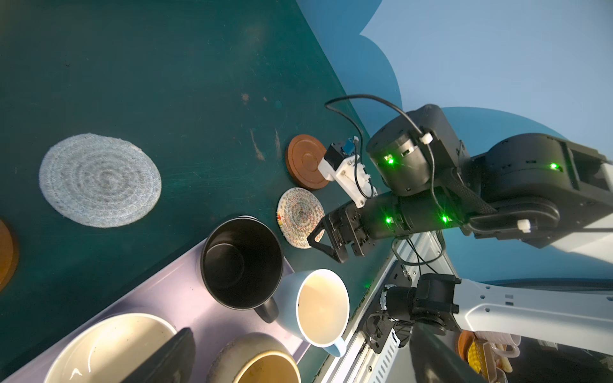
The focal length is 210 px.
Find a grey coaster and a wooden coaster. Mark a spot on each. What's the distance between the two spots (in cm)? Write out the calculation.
Grey coaster: at (99, 177), depth: about 24.6 cm
Wooden coaster: at (305, 152), depth: about 42.7 cm
Gap in the image plane: about 25.0 cm
Depth gap = 42.7 - 24.6 = 18.1 cm
Distance = sqrt(gap in the image plane^2 + depth gap^2) = sqrt(25.0^2 + 18.1^2) = 30.9 cm
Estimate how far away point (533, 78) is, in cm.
38.8
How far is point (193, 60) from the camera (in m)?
0.344
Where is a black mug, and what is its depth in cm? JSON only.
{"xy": [241, 259], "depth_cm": 31.0}
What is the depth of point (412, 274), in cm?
54.0
